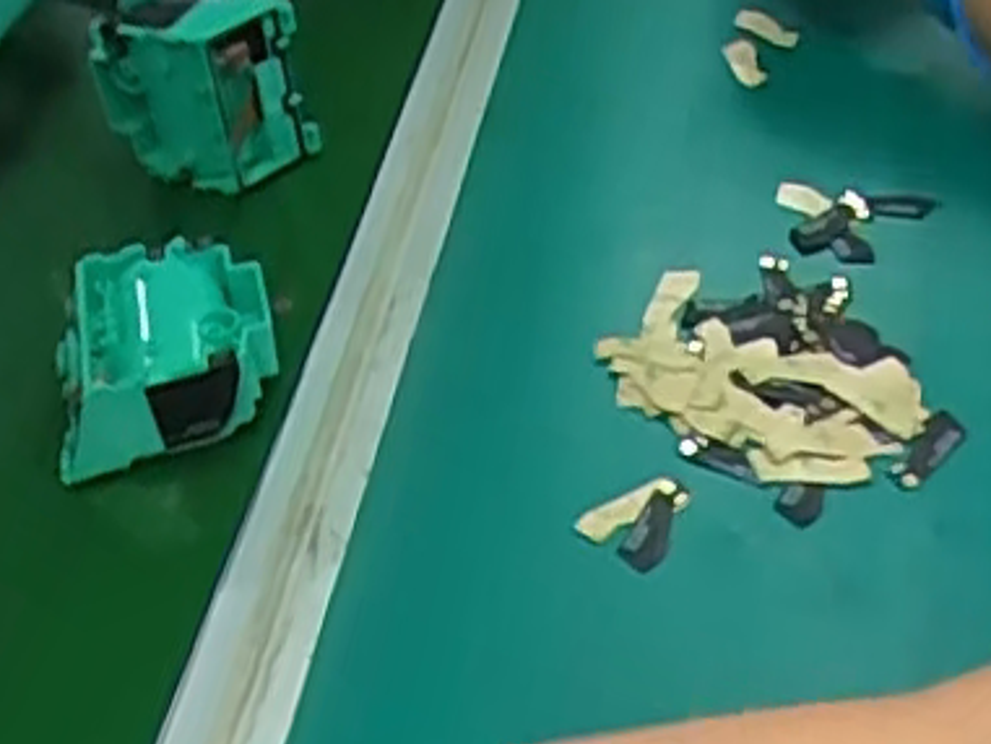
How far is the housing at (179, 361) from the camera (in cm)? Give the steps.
Endpoints: (172, 238), (172, 453)
Real size ≈ 7.5 cm
Size in pixels = 453 - 238 = 215 px
Focal length ≈ 1460 px
Depth = focal length * real size / size in pixels = 1460 * 7.5 / 215 = 50.9 cm
